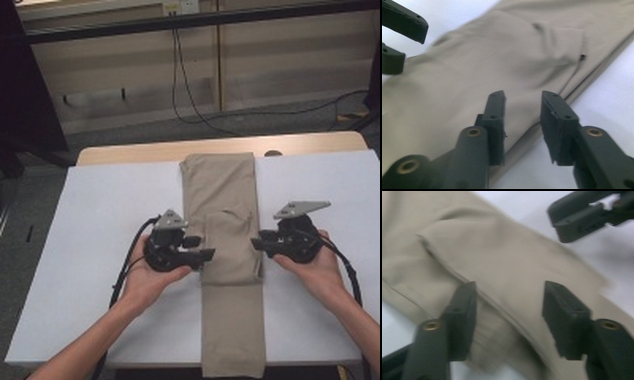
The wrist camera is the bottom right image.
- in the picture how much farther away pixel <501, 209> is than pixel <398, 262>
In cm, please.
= 8.6
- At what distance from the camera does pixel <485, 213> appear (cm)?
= 19.8
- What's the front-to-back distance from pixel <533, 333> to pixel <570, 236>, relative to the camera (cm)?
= 3.9
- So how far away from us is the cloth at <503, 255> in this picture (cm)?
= 17.7
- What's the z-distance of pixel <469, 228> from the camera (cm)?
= 17.1
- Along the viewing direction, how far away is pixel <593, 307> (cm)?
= 17.4
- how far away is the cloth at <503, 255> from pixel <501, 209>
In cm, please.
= 8.9
